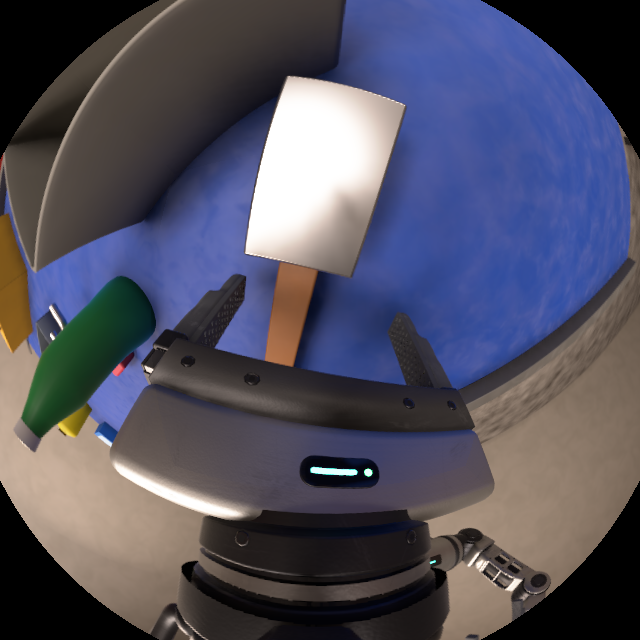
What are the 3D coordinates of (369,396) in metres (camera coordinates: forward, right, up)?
(0.063, 0.015, -0.024)

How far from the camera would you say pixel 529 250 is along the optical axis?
0.144 metres

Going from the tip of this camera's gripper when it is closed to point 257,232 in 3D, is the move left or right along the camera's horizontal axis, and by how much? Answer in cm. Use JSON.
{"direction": "left", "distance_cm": 3.2}

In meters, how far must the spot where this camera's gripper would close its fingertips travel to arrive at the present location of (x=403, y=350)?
0.064

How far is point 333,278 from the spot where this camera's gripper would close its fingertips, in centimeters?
3.4

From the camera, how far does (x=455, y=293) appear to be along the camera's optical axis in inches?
7.00

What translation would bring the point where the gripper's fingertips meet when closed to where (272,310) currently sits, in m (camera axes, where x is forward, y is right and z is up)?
(0.000, -0.035, -0.004)

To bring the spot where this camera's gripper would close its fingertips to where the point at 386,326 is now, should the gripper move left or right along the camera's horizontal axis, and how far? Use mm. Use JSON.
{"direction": "right", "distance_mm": 63}

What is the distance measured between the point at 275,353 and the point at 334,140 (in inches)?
6.10

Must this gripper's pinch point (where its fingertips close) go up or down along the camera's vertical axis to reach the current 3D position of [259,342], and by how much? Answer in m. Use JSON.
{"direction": "down", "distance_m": 0.034}

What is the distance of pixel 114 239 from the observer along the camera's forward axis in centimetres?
14.6

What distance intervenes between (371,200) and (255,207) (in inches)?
2.18

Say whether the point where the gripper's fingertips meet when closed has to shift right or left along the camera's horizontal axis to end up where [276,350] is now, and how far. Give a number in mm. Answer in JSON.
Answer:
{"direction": "left", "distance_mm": 37}

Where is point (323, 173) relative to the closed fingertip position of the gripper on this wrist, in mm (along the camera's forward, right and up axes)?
(-70, 0, 56)

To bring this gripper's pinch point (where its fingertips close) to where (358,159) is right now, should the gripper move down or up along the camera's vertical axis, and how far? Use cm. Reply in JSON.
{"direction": "up", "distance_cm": 6.2}

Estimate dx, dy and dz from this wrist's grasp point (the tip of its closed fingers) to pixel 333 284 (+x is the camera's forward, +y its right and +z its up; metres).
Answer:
(0.026, 0.010, 0.019)

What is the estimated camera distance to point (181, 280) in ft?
0.578

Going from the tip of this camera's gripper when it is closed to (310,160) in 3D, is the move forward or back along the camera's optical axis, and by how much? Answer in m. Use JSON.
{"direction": "back", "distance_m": 0.073}

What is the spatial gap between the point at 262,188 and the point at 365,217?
0.168ft

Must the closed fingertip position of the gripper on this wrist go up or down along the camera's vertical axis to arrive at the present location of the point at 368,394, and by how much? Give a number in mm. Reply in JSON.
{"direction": "down", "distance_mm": 34}
